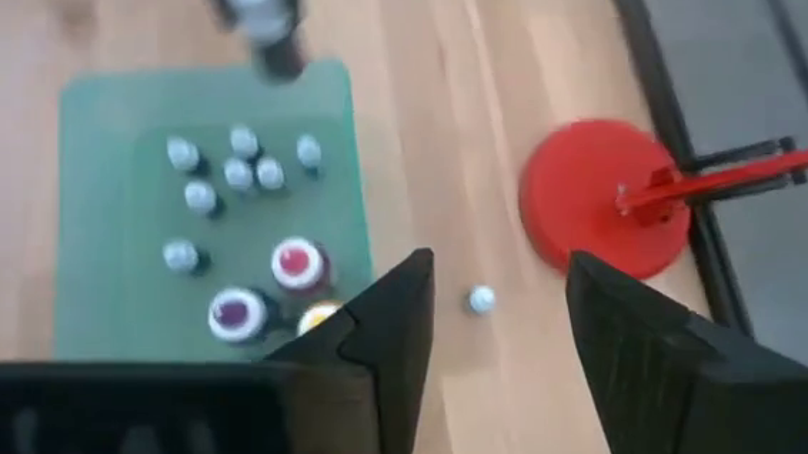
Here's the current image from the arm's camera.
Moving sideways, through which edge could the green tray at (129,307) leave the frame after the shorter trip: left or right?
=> left
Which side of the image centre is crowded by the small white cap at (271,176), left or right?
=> left
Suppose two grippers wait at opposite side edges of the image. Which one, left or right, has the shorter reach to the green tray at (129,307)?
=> left
